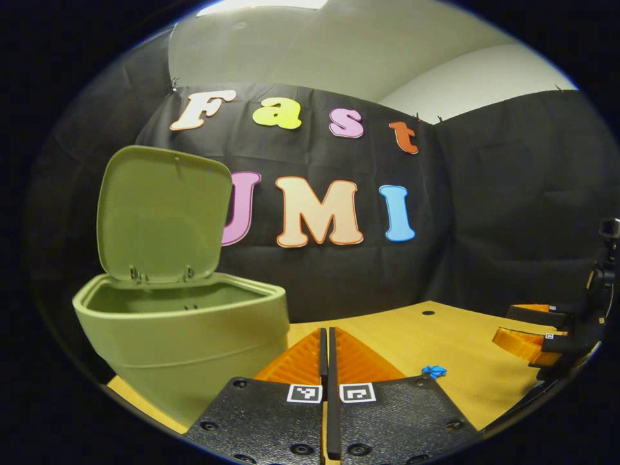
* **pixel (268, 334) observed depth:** 143 millimetres
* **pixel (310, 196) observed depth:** 764 millimetres
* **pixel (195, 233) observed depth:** 261 millimetres
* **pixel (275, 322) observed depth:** 149 millimetres
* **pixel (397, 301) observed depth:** 791 millimetres
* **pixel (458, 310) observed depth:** 616 millimetres
